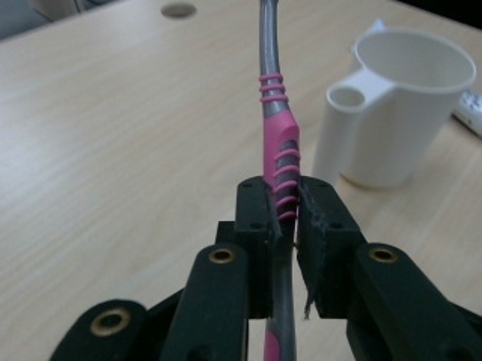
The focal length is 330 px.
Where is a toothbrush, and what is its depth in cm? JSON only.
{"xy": [280, 154], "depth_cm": 10.3}
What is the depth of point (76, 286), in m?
0.20
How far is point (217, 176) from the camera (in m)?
0.27
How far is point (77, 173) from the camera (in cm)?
26.2
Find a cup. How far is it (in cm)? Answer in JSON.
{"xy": [392, 101], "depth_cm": 19.2}
